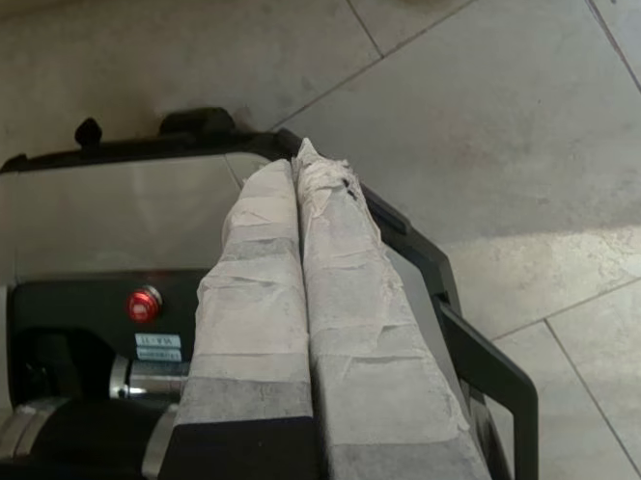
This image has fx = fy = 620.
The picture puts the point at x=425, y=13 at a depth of 610 mm.
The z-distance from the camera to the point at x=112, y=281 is 498 mm.
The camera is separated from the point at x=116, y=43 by 674 mm.
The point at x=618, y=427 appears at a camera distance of 745 mm.
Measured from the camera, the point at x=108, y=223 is 479 mm away.
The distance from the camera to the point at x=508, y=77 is 621 mm.
